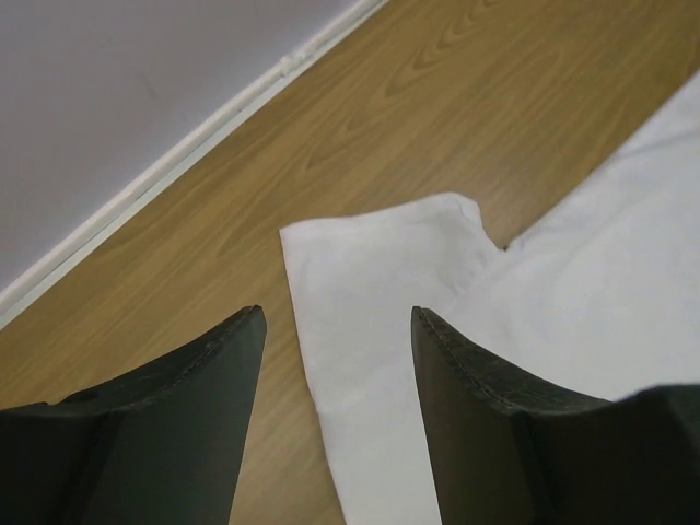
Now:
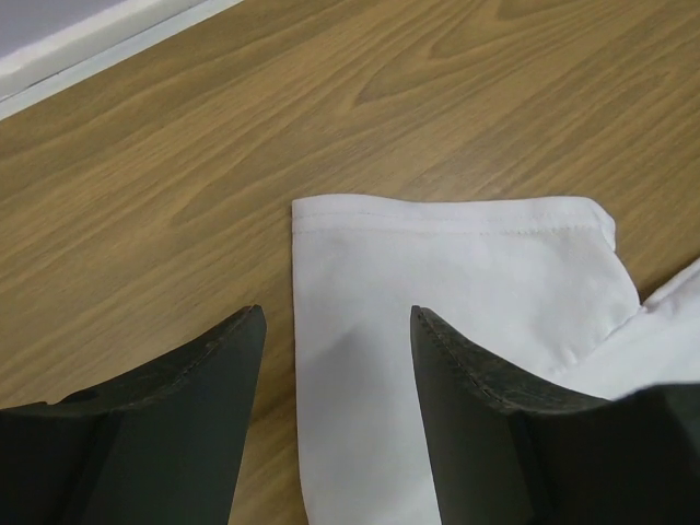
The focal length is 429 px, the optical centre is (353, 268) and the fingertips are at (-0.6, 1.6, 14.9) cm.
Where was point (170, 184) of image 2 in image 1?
[214, 234]
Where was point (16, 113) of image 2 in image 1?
[134, 215]
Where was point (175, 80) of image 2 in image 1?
[208, 179]
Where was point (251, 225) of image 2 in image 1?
[259, 248]
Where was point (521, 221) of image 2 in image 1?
[414, 214]
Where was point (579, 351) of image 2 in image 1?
[464, 285]
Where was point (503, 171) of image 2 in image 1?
[403, 186]
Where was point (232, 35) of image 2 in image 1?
[234, 148]
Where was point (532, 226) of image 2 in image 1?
[421, 216]
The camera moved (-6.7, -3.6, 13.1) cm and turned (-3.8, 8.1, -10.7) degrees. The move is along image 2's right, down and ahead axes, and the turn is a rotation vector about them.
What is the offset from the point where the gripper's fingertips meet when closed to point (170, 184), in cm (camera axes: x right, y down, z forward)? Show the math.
Same point in image 1: (214, 234)
Lens distortion: small, but the parallax is too slight for a reliable depth
Estimated depth ≈ 17.8 cm
Right of the camera = (x - centre x) · depth / focal length = (170 - 353) · 17.8 / 429 = -7.6 cm
Down from the camera = (y - centre y) · depth / focal length = (184 - 268) · 17.8 / 429 = -3.5 cm
From the fingertips = (right, down, depth) - fingertips = (-7.6, -3.5, 17.8) - (-0.6, 1.6, 14.9) = (-7.0, -5.1, 2.9) cm
If I closed now, would that point be between the fingertips? no
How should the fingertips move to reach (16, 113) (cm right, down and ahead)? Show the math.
Same point in image 1: (134, 215)
Lens distortion: small
With the camera's turn undone = (134, 215) rotated by (3.8, -8.1, 10.7) degrees = (66, 130)
Shift in x = 66 - 16 = 50 px
Pixels from centre = 66 - 353 = -287 px
Depth = (focal length · move right - pixels from centre · move ahead) / shift = (429 · (-6.7) - (-287) · 13.1) / 50 = (-2874.3 - (-3759.7)) / 50 = 885.4 / 50 = 17.7 cm
Right of the camera = (x - centre x) · depth / focal length = (16 - 353) · 17.7 / 429 = -13.9 cm
Down from the camera = (y - centre y) · depth / focal length = (113 - 268) · 17.7 / 429 = -6.4 cm
From the fingertips = (right, down, depth) - fingertips = (-13.9, -6.4, 17.7) - (-0.6, 1.6, 14.9) = (-13.3, -8.0, 2.8) cm
If I closed now, would that point be between the fingertips? no
